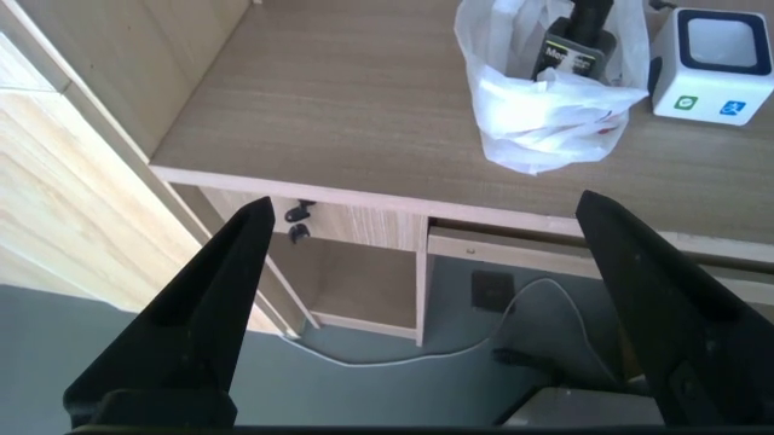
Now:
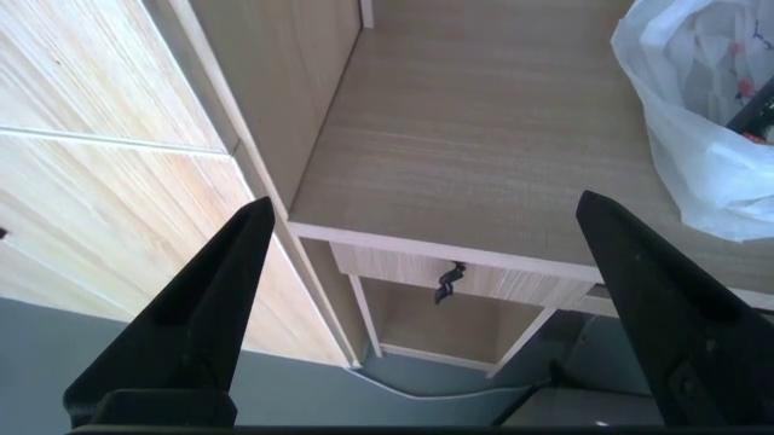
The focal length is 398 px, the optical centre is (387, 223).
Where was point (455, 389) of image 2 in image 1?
[387, 357]
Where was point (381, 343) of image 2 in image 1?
[311, 311]
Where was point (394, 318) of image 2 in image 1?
[327, 288]
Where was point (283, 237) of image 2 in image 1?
[151, 182]
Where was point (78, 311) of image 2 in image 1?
[35, 287]
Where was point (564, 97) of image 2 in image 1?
[416, 59]
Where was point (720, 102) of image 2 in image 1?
hidden
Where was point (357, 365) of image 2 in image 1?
[293, 335]
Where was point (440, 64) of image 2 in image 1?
[314, 34]
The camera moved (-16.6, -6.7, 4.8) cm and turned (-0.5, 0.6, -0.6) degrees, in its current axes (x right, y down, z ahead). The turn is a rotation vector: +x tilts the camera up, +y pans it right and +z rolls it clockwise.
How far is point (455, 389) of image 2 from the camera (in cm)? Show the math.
Same point in image 1: (387, 357)
Lens distortion: small
Without the rotation = (387, 357) rotated by (0.5, -0.6, 0.6) degrees = (381, 353)
Shift in x = 381 - 455 = -74 px
Pixels from centre = 381 - 387 = -6 px
Depth = (focal length * move right - pixels from centre * move ahead) / shift = (398 * (-16.6) - (-6) * 4.8) / (-74) = (-6606.8 - (-28.8)) / (-74) = -6578 / (-74) = 88.9 cm
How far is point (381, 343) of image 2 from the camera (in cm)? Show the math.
Same point in image 1: (311, 311)
Lens distortion: small
Without the rotation = (311, 311) rotated by (0.5, -0.6, 0.6) degrees = (306, 307)
Shift in x = 306 - 381 = -75 px
Pixels from centre = 306 - 387 = -81 px
Depth = (focal length * move right - pixels from centre * move ahead) / shift = (398 * (-16.6) - (-81) * 4.8) / (-75) = (-6606.8 - (-388.8)) / (-75) = -6218 / (-75) = 82.9 cm
